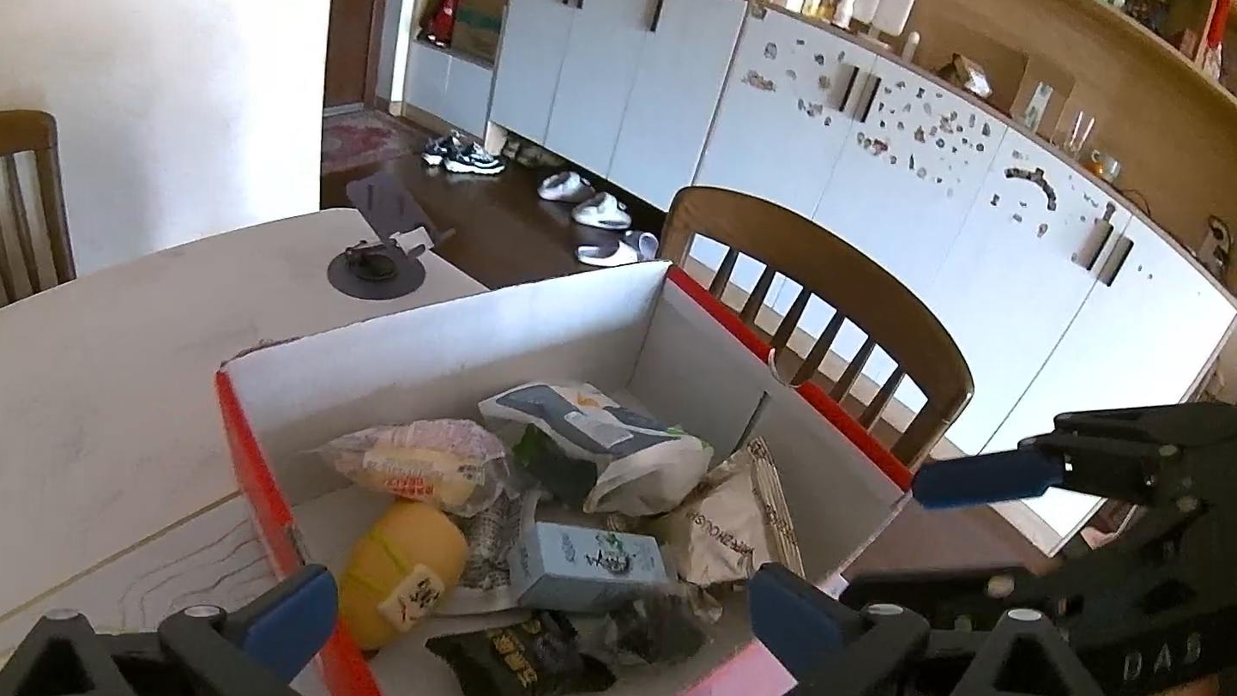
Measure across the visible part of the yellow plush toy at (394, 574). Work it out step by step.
True size ≈ 4.6 cm
Opposite edges: (357, 539), (433, 611)
Size in the image = sqrt((433 - 357)^2 + (611 - 539)^2) = 105 px
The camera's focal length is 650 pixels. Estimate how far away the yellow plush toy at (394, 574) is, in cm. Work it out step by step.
Depth = focal length * true size / size in the image = 650 * 4.6 / 105 = 28.5 cm
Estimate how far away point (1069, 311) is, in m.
1.272
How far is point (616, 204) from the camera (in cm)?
226.4
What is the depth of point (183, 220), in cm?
107.7
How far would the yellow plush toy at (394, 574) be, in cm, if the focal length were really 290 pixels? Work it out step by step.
Depth = focal length * true size / size in the image = 290 * 4.6 / 105 = 12.7 cm
